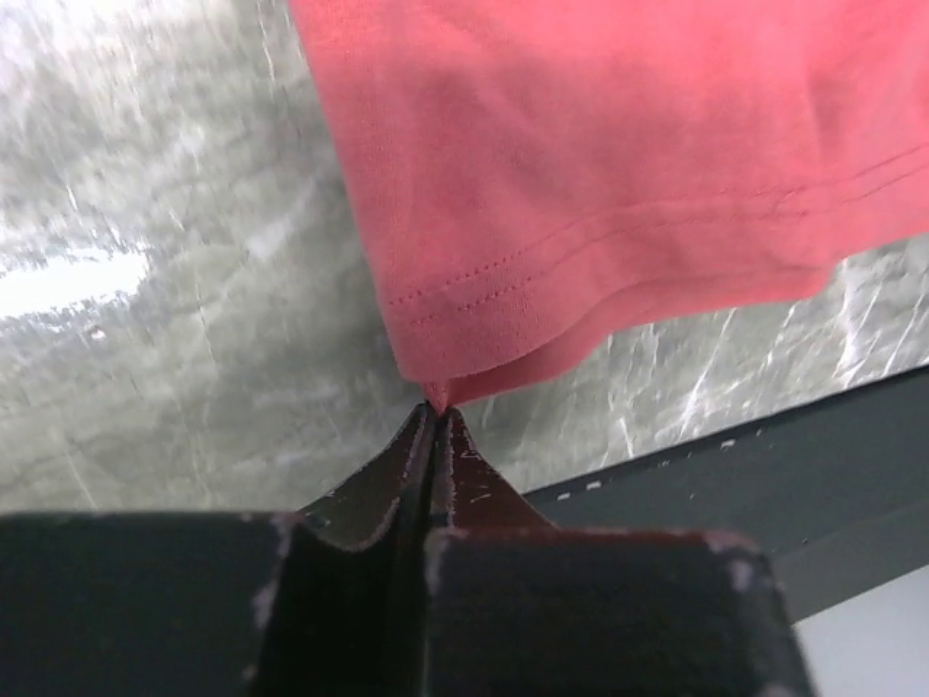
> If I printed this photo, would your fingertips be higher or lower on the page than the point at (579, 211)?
lower
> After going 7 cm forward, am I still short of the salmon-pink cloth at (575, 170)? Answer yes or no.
no
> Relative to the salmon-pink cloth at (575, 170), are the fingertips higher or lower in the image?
lower
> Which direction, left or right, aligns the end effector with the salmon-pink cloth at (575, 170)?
right
